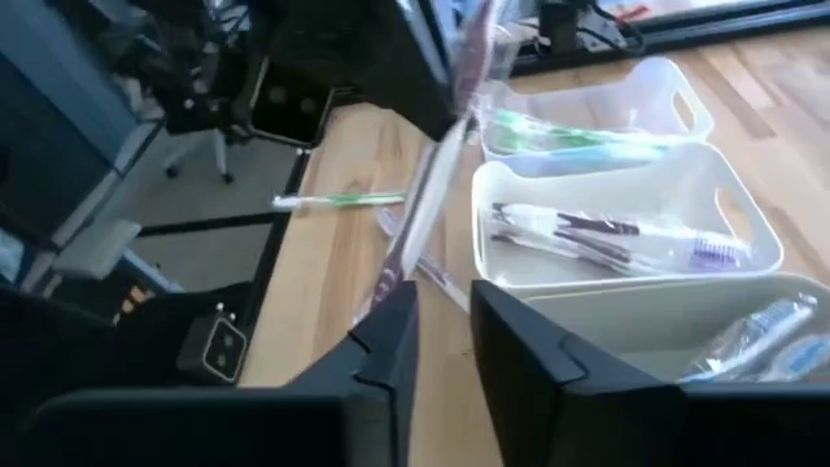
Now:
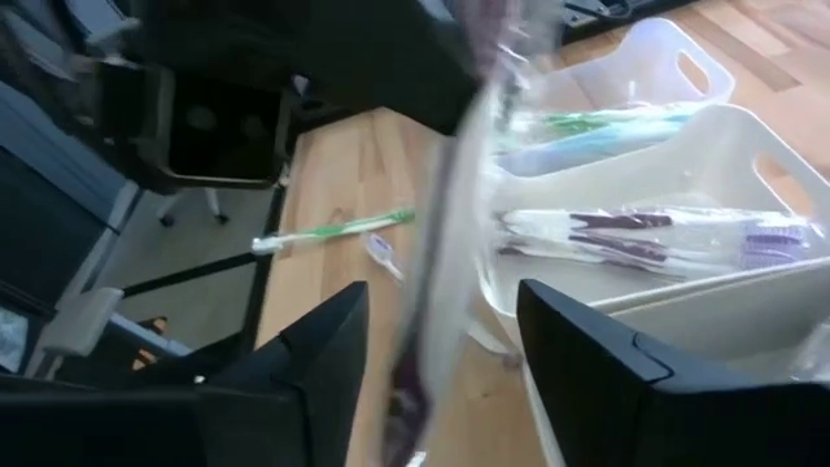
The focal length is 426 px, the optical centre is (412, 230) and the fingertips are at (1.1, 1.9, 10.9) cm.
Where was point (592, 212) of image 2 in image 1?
[576, 214]
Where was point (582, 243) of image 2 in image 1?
[564, 239]
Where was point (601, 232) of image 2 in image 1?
[580, 232]
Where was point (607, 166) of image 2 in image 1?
[596, 179]
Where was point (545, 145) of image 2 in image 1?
[547, 153]
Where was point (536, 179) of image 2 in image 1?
[534, 180]
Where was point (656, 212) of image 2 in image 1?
[628, 221]
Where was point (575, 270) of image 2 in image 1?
[554, 262]
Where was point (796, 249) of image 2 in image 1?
[731, 267]
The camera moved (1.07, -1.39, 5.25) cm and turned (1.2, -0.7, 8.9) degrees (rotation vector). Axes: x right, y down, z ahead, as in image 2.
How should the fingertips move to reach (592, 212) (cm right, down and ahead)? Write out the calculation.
Same point in image 1: (576, 214)
Lens distortion: small
Without the rotation = (576, 214) rotated by (-1.2, 0.7, -8.9) degrees = (578, 197)
Disparity in y = 197 - 212 = -15 px
Pixels from centre = 197 - 230 = -33 px
Depth = (focal length * move down - pixels from centre * move ahead) / disparity = (426 * (-1.39) - (-33) * 5.25) / (-15) = (-592.14 - (-173.25)) / (-15) = -418.89 / (-15) = 27.9 cm
Right of the camera = (x - centre x) * depth / focal length = (592 - 412) * 27.9 / 426 = 11.8 cm
Down from the camera = (y - centre y) * depth / focal length = (212 - 230) * 27.9 / 426 = -1.2 cm
Offset = (right, down, depth) - fingertips = (11.8, -1.2, 27.9) - (1.1, 1.9, 10.9) = (10.7, -3.1, 17.0) cm
Would the fingertips close on that exact spot? no
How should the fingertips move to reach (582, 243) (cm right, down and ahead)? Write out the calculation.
Same point in image 1: (564, 239)
Lens distortion: small
Without the rotation = (564, 239) rotated by (-1.2, 0.7, -8.9) degrees = (570, 224)
Disparity in y = 224 - 243 = -19 px
Pixels from centre = 224 - 230 = -6 px
Depth = (focal length * move down - pixels from centre * move ahead) / disparity = (426 * (-1.39) - (-6) * 5.25) / (-19) = (-592.14 - (-31.5)) / (-19) = -560.64 / (-19) = 29.5 cm
Right of the camera = (x - centre x) * depth / focal length = (582 - 412) * 29.5 / 426 = 11.8 cm
Down from the camera = (y - centre y) * depth / focal length = (243 - 230) * 29.5 / 426 = 0.9 cm
Offset = (right, down, depth) - fingertips = (11.8, 0.9, 29.5) - (1.1, 1.9, 10.9) = (10.7, -1.0, 18.6) cm
Would the fingertips close on that exact spot? no
